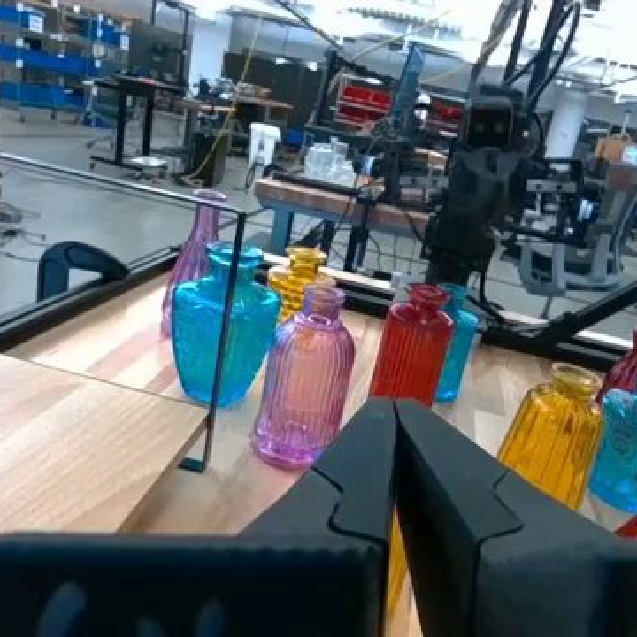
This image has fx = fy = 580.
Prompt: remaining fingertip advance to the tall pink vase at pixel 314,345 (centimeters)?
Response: The tall pink vase at pixel 314,345 is 26.6 centimeters ahead.

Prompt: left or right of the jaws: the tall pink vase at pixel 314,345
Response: Confirmed: left.

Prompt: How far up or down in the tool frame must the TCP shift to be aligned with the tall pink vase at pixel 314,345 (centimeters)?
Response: The up/down move of the end effector in its own frame that lines it up with the tall pink vase at pixel 314,345 is 9.3 centimeters down.

